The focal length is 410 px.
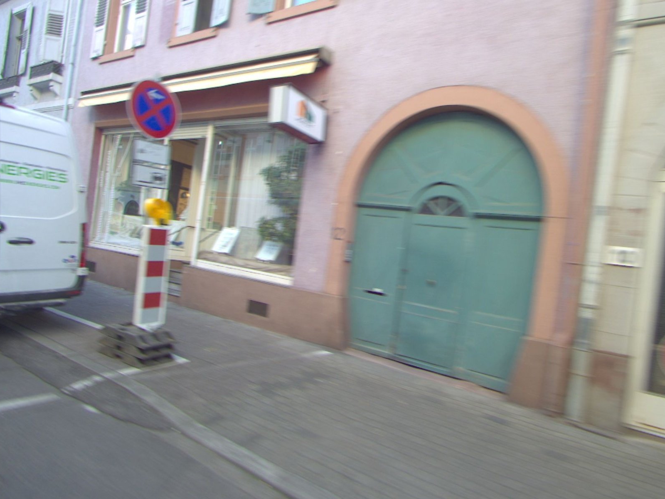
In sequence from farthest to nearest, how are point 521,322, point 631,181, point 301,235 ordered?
point 301,235, point 521,322, point 631,181

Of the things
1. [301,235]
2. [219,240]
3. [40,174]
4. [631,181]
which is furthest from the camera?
[219,240]

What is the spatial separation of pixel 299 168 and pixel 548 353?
15.0ft

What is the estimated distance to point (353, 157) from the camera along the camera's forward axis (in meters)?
5.92

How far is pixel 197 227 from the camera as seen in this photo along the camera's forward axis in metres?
9.39

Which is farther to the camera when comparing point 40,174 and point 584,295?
point 40,174

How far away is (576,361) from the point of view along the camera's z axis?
4.10 meters

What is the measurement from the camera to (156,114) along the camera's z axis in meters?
4.55

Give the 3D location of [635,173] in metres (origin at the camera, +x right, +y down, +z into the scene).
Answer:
(3.05, -0.74, 3.99)

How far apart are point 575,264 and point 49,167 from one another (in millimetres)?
6083

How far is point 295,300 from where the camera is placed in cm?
625

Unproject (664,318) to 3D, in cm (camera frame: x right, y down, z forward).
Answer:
(335, 67, 394)

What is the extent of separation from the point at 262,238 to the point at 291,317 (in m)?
1.56

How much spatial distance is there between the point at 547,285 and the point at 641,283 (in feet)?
2.90

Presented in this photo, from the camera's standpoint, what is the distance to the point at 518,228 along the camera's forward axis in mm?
4771

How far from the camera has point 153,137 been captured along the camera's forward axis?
454 centimetres

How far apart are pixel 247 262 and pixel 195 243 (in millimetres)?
2523

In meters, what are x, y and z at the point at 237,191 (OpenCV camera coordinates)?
(-1.99, -1.16, 8.79)

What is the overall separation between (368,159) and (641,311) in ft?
12.2

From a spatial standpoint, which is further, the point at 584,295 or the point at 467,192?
the point at 467,192

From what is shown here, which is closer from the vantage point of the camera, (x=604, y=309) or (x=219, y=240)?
(x=604, y=309)

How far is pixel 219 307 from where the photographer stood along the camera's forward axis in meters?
7.20

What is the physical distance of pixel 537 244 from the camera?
461 centimetres
